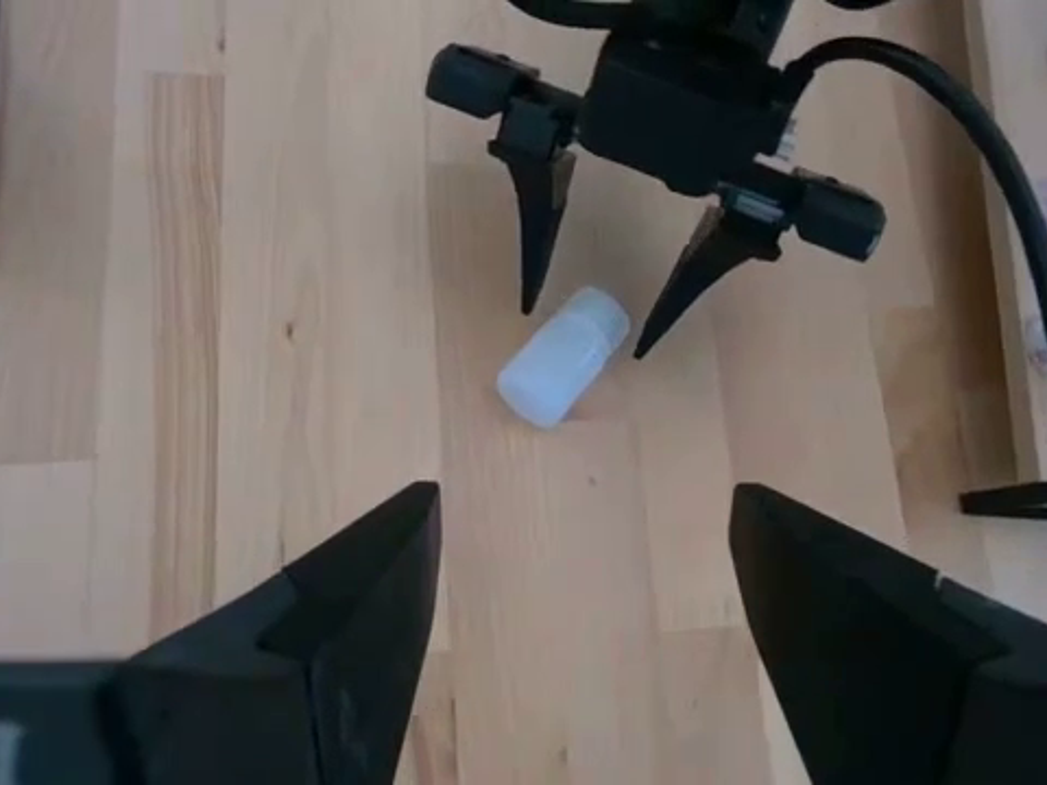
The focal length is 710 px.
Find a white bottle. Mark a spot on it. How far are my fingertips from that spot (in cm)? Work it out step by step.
Where the fingertips would meet: pixel (604, 510), depth ~ 10.9 cm
White bottle: pixel (559, 360), depth ~ 31.2 cm
Forward = object depth - fingertip depth = 31.2 - 10.9 = 20.3 cm
Right of the fingertips ~ 0.0 cm
Down from the fingertips ~ -3.1 cm
Total distance = sqrt(forward**2 + right**2 + down**2) = sqrt(20.3**2 + 0.0**2 + (-3.1)**2) = 20.5 cm
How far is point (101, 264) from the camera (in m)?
0.30
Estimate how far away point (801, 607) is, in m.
0.09
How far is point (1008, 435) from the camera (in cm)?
39.1
